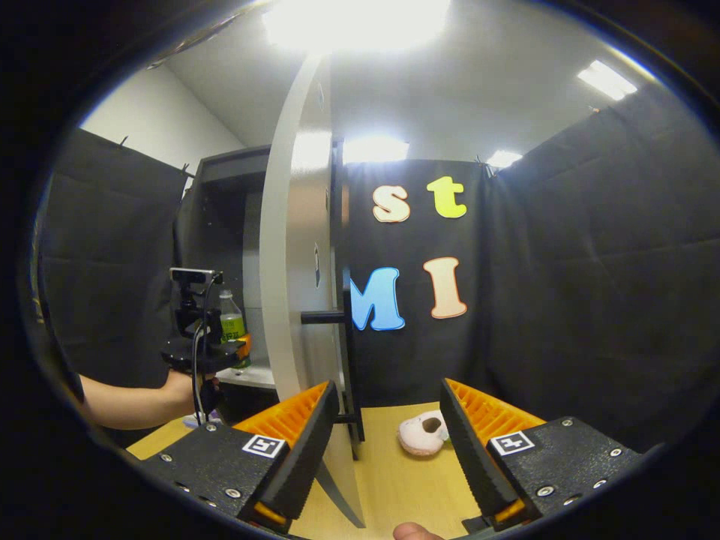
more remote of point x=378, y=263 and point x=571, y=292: point x=378, y=263
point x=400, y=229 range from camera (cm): 105.4
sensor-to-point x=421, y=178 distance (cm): 107.3
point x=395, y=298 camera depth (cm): 102.0
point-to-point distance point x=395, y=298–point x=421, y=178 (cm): 64.5
